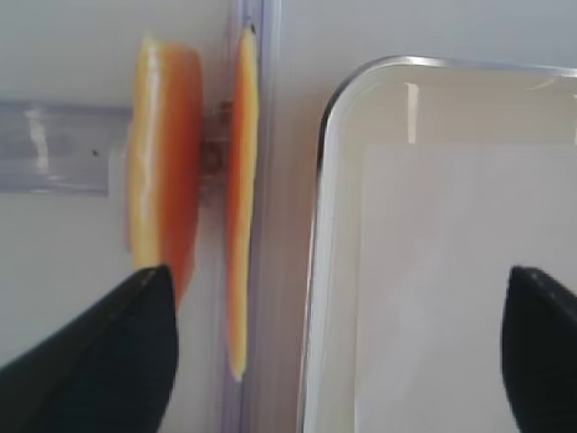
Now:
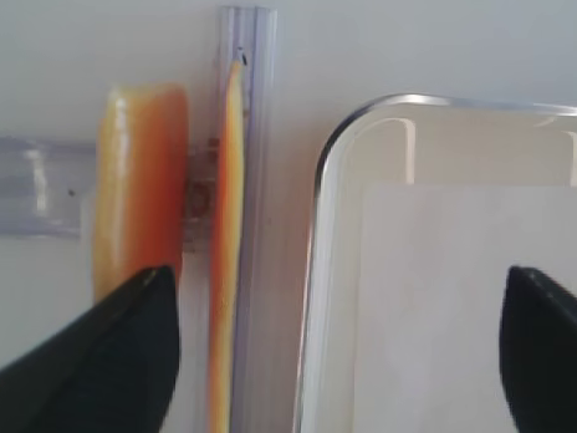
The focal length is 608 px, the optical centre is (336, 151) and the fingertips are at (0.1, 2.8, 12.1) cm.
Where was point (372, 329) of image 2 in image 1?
[374, 281]
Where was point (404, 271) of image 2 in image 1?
[405, 226]
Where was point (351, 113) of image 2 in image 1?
[351, 74]
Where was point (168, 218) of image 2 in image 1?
[187, 173]
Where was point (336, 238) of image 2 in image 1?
[339, 195]
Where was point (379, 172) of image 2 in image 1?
[381, 131]
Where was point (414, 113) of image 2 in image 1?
[414, 75]
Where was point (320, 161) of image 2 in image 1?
[322, 121]
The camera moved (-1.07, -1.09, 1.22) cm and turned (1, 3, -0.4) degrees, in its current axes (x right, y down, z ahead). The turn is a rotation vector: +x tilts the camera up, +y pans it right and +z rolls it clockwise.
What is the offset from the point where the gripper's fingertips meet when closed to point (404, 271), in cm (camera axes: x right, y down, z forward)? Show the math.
In image 1: (405, 226)
Lens distortion: small
With the camera's turn undone = (405, 226) rotated by (-1, -3, 0.4) degrees = (372, 237)
Parallax in y = 237 - 271 = -34 px
Pixels from centre = 237 - 151 = 86 px
Depth = (focal length * move down - pixels from centre * move ahead) / parallax = (608 * (-1.09) - 86 * 1.22) / (-34) = (-662.72 - 104.92) / (-34) = -767.64 / (-34) = 22.6 cm
Right of the camera = (x - centre x) * depth / focal length = (404 - 336) * 22.6 / 608 = 2.5 cm
Down from the camera = (y - centre y) * depth / focal length = (271 - 151) * 22.6 / 608 = 4.5 cm
From the fingertips = (right, down, depth) - fingertips = (2.5, 4.5, 22.6) - (0.1, 2.8, 12.1) = (2.4, 1.7, 10.5) cm
Is that point where the fingertips would close? no
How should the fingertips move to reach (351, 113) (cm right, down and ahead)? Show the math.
In image 1: (351, 74)
Lens distortion: small
With the camera's turn undone = (351, 74) rotated by (-1, -3, 0.4) degrees = (320, 85)
Parallax in x = 320 - 351 = -31 px
Pixels from centre = 320 - 336 = -16 px
Depth = (focal length * move right - pixels from centre * move ahead) / parallax = (608 * (-1.07) - (-16) * 1.22) / (-31) = (-650.56 - (-19.52)) / (-31) = -631.04 / (-31) = 20.4 cm
Right of the camera = (x - centre x) * depth / focal length = (351 - 336) * 20.4 / 608 = 0.5 cm
Down from the camera = (y - centre y) * depth / focal length = (113 - 151) * 20.4 / 608 = -1.3 cm
From the fingertips = (right, down, depth) - fingertips = (0.5, -1.3, 20.4) - (0.1, 2.8, 12.1) = (0.4, -4.1, 8.3) cm
Is that point where the fingertips would close? no
